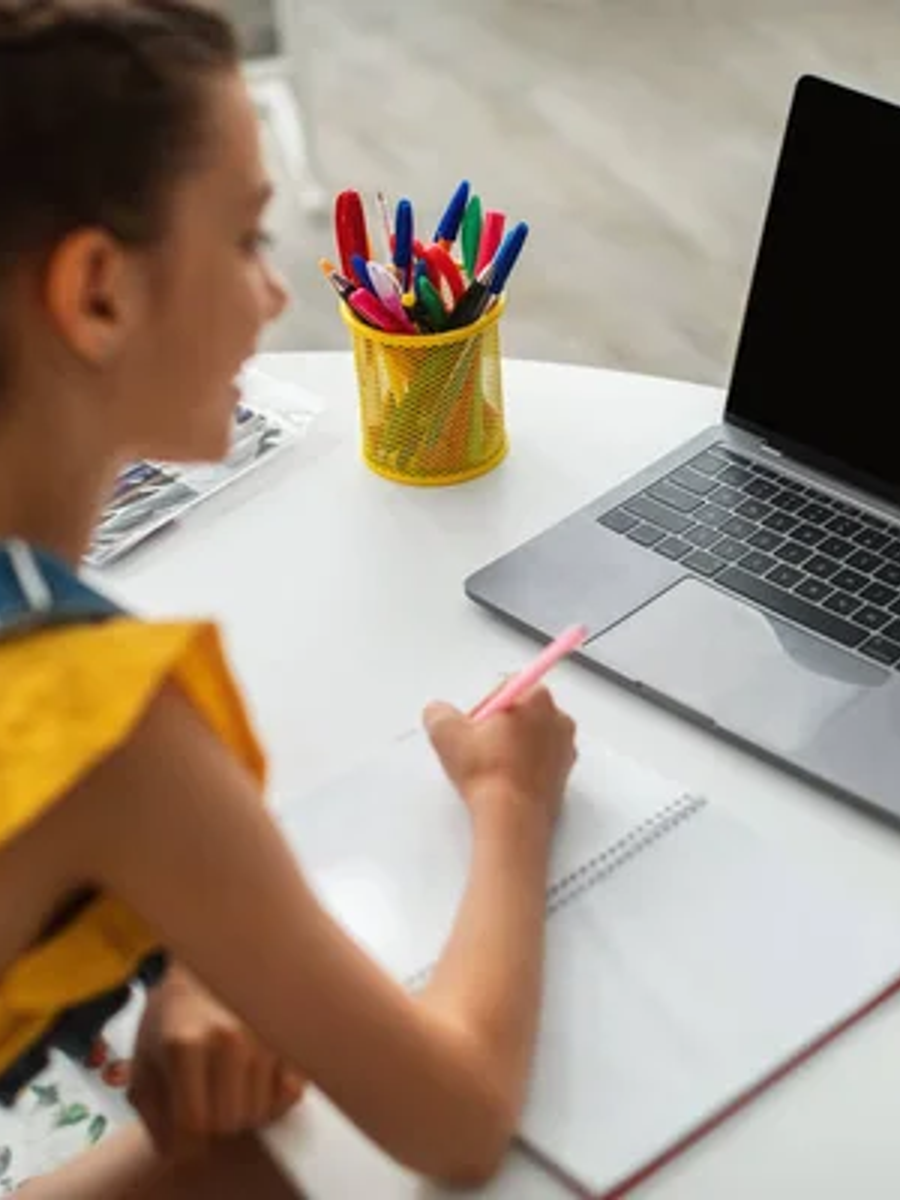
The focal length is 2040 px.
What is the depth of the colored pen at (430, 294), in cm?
124.8
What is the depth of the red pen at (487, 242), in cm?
129.4
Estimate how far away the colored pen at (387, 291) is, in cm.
124.3
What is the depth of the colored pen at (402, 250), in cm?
124.9
